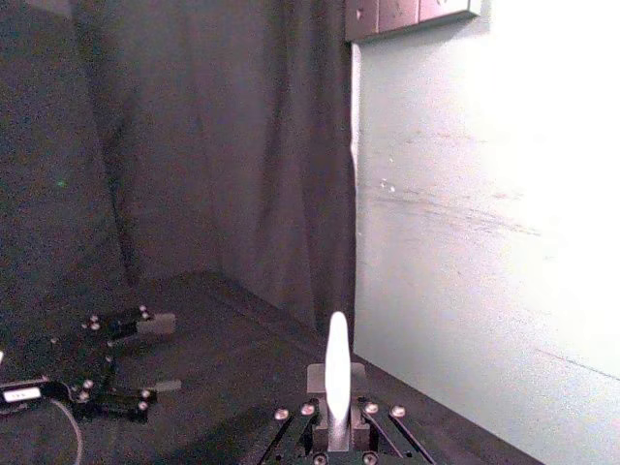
Pixel (427,32) or the spoon handle @ (336,368): which one is nearer the camera?
the spoon handle @ (336,368)
How much is the distance from the spoon handle @ (336,368) to pixel (493,81)?
61.3 cm
What depth would a depth sensor at the camera report for pixel (493,81)?
60.3 cm
pixel (573,218) further from lens than pixel (262,88)
Answer yes or no.
no
Please compute the straight-line distance between pixel (536,364) and pixel (427,32).
60.1 cm
